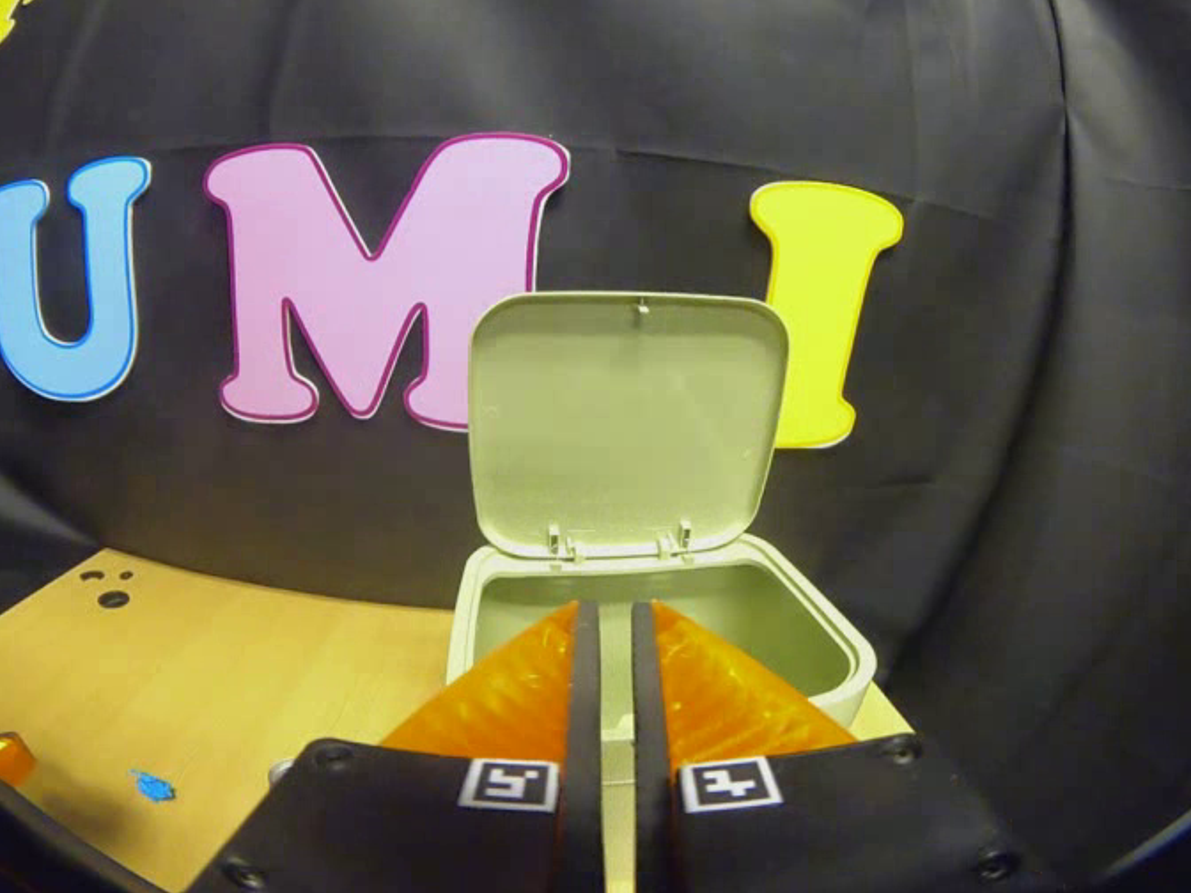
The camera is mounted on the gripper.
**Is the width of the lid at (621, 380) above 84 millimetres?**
Yes.

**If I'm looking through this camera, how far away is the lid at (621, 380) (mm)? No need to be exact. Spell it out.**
Three hundred thirty-six millimetres.

